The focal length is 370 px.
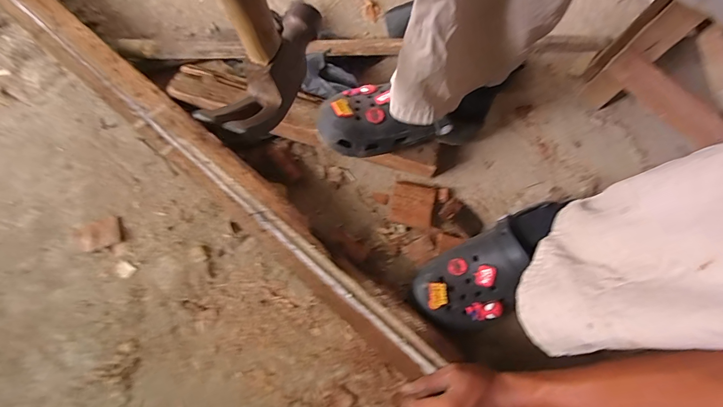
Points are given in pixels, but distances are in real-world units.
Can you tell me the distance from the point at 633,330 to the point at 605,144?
1.488 feet

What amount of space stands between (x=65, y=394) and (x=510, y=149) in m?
0.69

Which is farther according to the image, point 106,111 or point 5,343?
point 106,111

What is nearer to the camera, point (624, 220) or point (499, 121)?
point (624, 220)

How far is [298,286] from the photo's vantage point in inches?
20.08

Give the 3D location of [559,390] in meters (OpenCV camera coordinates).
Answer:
(0.184, 0.174, 0.347)

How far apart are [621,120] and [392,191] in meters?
0.40

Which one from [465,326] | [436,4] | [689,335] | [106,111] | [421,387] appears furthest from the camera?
[106,111]

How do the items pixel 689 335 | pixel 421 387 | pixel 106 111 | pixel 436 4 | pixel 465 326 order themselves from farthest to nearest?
pixel 106 111, pixel 465 326, pixel 421 387, pixel 436 4, pixel 689 335

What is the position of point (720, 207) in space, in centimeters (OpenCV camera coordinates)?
(19.9, 0.2, 20.7)

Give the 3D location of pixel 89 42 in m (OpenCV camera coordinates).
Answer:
(-0.400, -0.236, 0.548)

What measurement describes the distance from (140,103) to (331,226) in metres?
0.32

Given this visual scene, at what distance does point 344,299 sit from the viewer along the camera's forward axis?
46.1 cm

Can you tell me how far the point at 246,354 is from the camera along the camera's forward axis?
482 mm

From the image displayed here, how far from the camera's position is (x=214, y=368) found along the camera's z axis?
47.5 cm

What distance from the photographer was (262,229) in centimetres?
47.9

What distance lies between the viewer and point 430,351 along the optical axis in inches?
17.57

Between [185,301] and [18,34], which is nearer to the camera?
[185,301]

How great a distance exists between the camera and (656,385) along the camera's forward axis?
281 millimetres

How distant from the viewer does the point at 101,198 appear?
536 millimetres

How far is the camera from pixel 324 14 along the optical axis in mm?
646

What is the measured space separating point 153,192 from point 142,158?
55 mm

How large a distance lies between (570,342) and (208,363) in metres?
0.41
